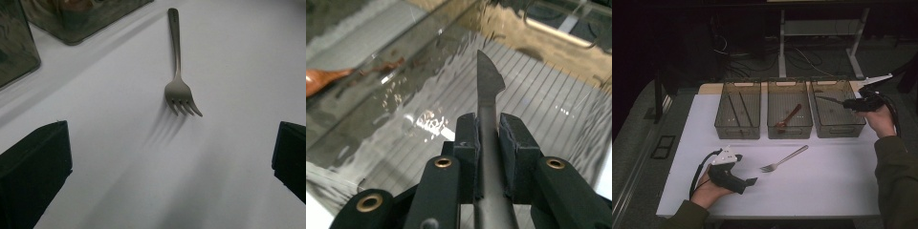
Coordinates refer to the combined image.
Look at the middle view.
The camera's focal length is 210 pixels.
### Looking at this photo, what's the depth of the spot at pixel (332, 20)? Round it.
28 centimetres

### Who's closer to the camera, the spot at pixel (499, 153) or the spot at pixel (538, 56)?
the spot at pixel (499, 153)

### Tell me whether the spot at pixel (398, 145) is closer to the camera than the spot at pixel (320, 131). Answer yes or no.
no

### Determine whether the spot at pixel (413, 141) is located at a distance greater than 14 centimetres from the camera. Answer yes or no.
yes

